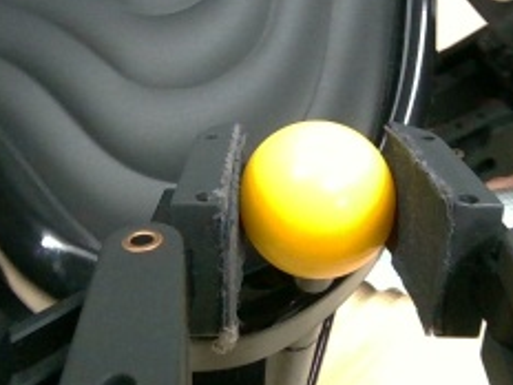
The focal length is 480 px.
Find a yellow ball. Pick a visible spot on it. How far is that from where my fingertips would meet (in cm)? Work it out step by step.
Where the fingertips would meet: pixel (313, 162), depth ≈ 11.4 cm
Yellow ball: pixel (319, 191), depth ≈ 8.8 cm
Forward = object depth - fingertip depth = 8.8 - 11.4 = -2.6 cm
Right of the fingertips ≈ -0.1 cm
Down from the fingertips ≈ 0.4 cm
Straight-line distance = √(forward² + right² + down²) = √((-2.6)² + (-0.1)² + 0.4²) = 2.6 cm
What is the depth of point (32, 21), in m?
0.17
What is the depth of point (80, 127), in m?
0.14
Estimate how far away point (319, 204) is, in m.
0.09
